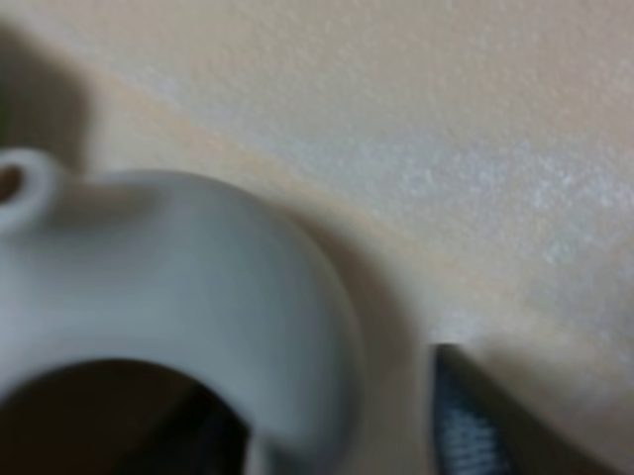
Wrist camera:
> Along the viewing direction, how far away is the point at x=104, y=97? Give it in centimeters. A rough figure will do. Leave out the unit.
15
> Along the viewing direction, how far away is the point at x=405, y=98? Give it in centimeters. A rough figure will do. Leave out the unit.
14
> Along the viewing direction, how far away is the point at x=252, y=65? Give it in centimeters. A rough figure will do. Leave out the unit.
14
> Along the viewing direction, how far away is the point at x=356, y=133? Give it in centimeters. A rough figure will do. Leave out the unit.
14
